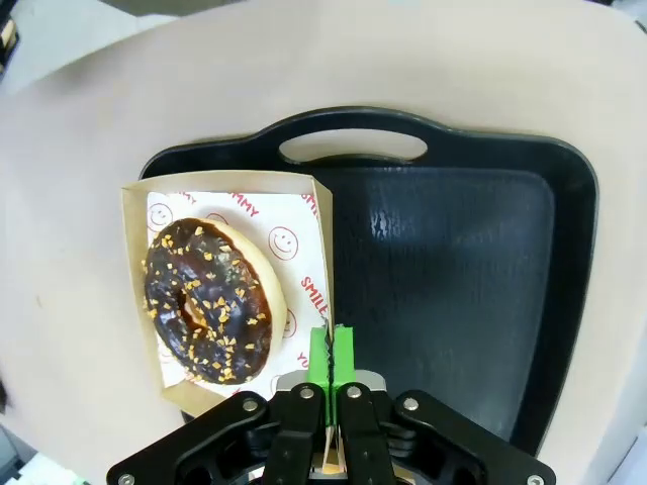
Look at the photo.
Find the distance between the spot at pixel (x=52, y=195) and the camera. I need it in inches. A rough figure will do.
11

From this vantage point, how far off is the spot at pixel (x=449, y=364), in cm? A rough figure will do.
23

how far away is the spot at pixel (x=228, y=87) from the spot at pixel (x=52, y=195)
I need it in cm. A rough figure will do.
21

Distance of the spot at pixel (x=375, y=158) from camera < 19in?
yes

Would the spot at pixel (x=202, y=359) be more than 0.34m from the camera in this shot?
no

